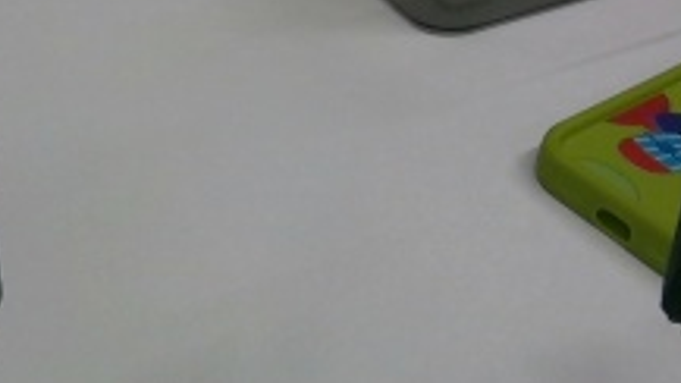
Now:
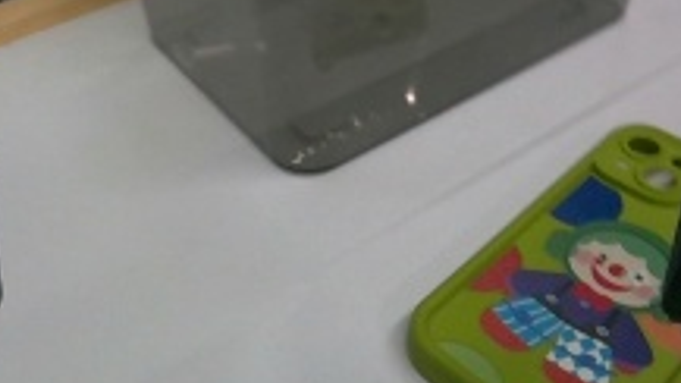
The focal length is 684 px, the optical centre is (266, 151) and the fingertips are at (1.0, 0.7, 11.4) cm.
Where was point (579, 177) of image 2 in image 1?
out of view
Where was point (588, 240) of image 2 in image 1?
out of view
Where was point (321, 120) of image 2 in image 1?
out of view
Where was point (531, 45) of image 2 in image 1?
out of view
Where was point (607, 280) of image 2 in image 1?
out of view
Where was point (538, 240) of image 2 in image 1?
out of view
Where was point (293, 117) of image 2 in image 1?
out of view
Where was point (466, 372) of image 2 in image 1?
[601, 180]
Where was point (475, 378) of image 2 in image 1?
[610, 186]
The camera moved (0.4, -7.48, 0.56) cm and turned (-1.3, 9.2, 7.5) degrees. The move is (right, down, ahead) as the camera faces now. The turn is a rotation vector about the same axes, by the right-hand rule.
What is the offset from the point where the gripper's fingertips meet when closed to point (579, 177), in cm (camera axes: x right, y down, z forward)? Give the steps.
Match in image 1: out of view, so can't triangulate
Depth by eye ≈ 26.6 cm
Right of the camera = (x - centre x) * depth / focal length = (579 - 266) * 26.6 / 684 = 12.2 cm
Down from the camera = (y - centre y) * depth / focal length = (177 - 151) * 26.6 / 684 = 1.0 cm
From the fingertips = (right, down, depth) - fingertips = (12.2, 1.0, 26.6) - (1.0, 0.7, 11.4) = (11.2, 0.3, 15.2) cm
Between the fingers? no
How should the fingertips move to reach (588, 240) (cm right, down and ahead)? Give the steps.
Match in image 1: out of view, so can't triangulate
Depth by eye ≈ 24.4 cm
Right of the camera = (x - centre x) * depth / focal length = (588 - 266) * 24.4 / 684 = 11.5 cm
Down from the camera = (y - centre y) * depth / focal length = (240 - 151) * 24.4 / 684 = 3.2 cm
From the fingertips = (right, down, depth) - fingertips = (11.5, 3.2, 24.4) - (1.0, 0.7, 11.4) = (10.5, 2.5, 13.0) cm
Between the fingers? no
